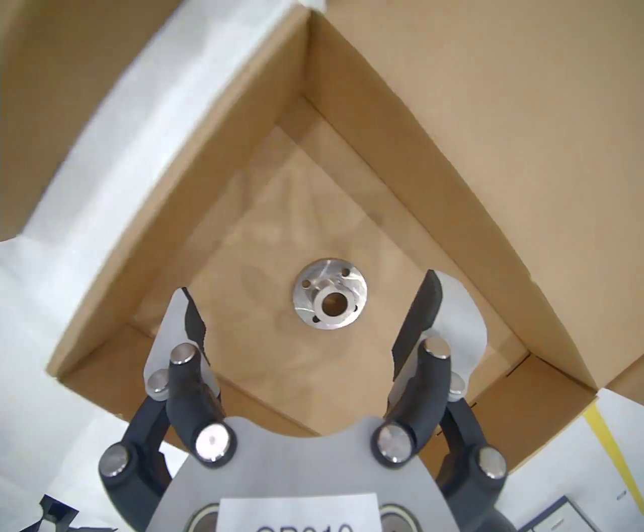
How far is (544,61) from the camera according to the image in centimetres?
9.1

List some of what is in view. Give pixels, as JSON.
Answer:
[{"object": "ring", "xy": [329, 301]}]

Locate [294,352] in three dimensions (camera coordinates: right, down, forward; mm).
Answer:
(-19, 78, 210)

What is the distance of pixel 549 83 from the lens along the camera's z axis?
9.5 centimetres

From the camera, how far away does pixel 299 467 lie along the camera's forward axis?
0.175ft

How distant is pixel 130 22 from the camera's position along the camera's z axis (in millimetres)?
124

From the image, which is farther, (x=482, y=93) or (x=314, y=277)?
(x=314, y=277)

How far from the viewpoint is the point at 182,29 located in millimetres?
147

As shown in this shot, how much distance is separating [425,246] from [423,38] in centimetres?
13.6

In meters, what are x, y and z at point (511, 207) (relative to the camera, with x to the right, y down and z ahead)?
(0.094, -0.026, 0.112)

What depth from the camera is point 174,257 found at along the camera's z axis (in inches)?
7.00

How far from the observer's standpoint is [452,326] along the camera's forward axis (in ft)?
0.270

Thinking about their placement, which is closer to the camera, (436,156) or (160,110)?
(436,156)

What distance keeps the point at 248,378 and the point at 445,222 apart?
0.200m

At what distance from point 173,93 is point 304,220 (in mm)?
125

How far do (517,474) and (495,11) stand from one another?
2.017 ft

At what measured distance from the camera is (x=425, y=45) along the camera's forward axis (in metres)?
0.089

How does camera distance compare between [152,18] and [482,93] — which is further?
[152,18]
